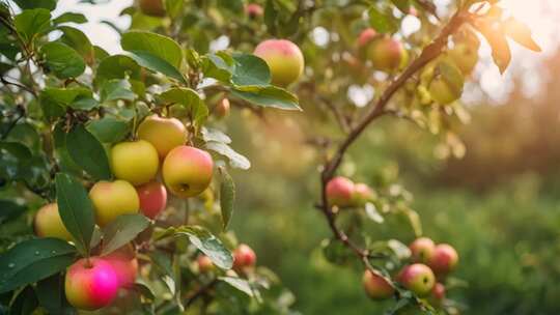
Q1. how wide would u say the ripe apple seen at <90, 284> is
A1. Best guess: 61 millimeters.

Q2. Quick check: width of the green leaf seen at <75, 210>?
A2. Around 38 millimeters across.

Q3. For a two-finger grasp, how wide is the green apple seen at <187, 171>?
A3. Somewhere near 58 millimeters.

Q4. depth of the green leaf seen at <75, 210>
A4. Estimated at 1089 millimeters.

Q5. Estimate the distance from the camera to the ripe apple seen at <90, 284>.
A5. It's roughly 1081 millimeters from the lens.

